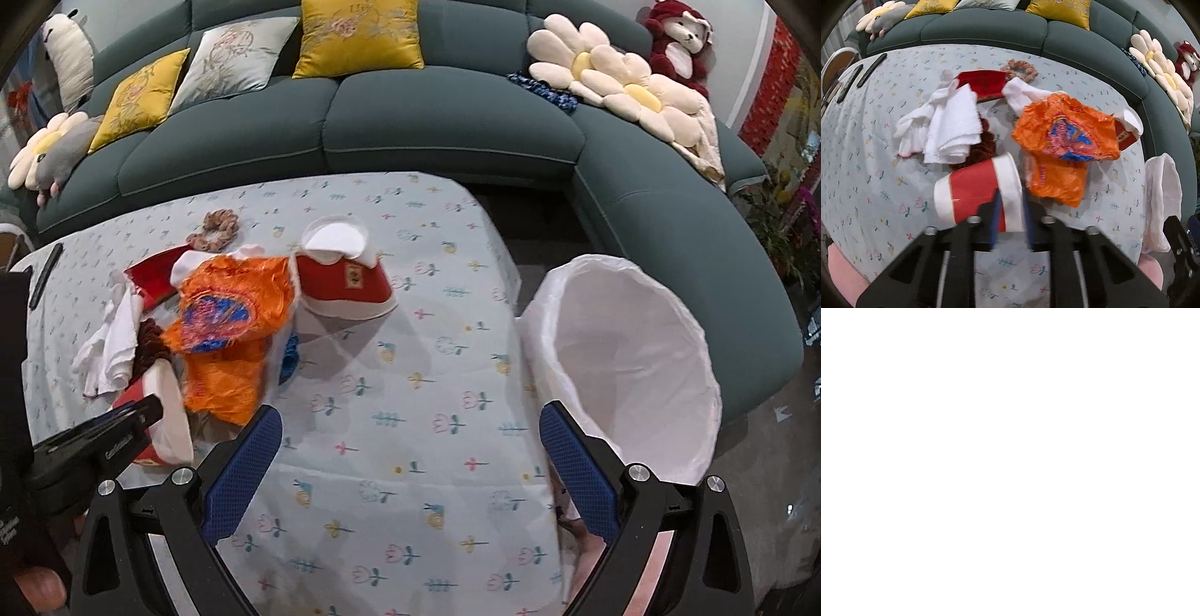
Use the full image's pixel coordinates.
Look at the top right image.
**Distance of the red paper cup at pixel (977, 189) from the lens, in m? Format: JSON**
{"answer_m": 0.125}

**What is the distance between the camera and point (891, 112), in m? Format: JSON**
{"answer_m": 0.198}

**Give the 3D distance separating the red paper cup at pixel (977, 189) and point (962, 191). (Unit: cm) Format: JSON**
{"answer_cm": 1.4}

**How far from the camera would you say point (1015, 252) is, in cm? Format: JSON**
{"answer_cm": 15.0}

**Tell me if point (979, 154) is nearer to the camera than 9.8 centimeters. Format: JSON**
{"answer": false}

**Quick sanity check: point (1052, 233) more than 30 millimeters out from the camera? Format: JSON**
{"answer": true}

